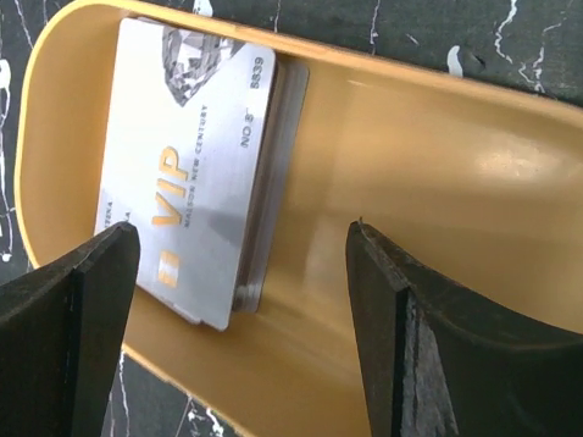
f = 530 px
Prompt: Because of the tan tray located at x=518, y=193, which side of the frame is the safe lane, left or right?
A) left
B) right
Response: A) left

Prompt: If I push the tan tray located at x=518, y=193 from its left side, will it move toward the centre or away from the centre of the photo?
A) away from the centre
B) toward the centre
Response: A) away from the centre

